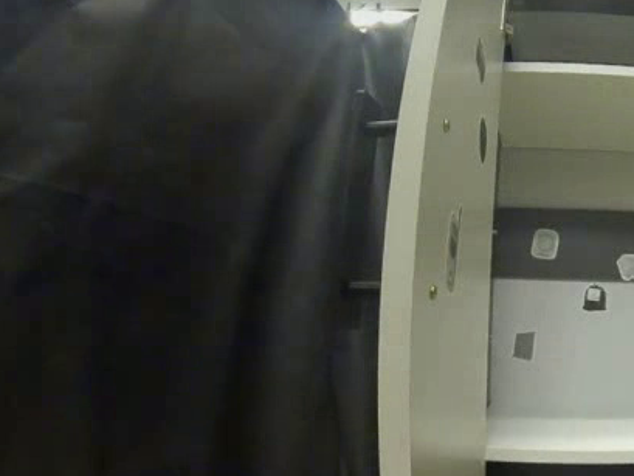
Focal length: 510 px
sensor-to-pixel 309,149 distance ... 1.08 metres
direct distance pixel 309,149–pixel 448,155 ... 0.84 metres
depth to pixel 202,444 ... 0.73 metres
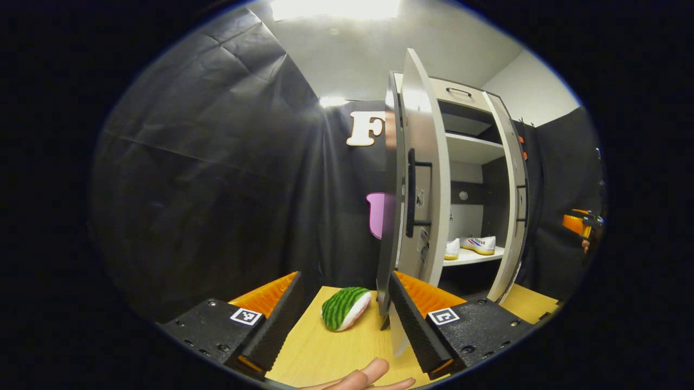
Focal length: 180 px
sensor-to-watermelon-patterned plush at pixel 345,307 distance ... 0.49 metres
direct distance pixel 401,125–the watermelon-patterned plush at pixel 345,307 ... 0.69 metres
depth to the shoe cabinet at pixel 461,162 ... 0.68 metres
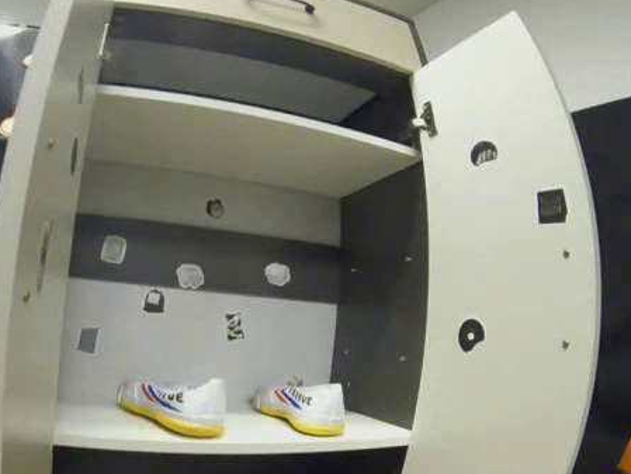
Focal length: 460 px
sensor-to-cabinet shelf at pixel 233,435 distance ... 0.47 metres
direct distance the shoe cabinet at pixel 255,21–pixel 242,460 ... 0.78 metres
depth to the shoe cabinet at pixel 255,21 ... 0.59 metres
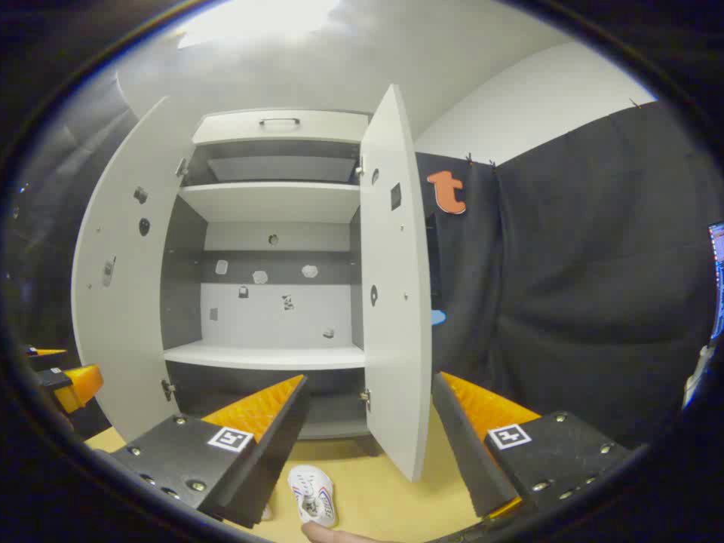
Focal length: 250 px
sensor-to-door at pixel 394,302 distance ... 0.32 metres
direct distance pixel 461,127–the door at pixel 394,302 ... 1.95 metres
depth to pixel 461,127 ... 1.49 metres
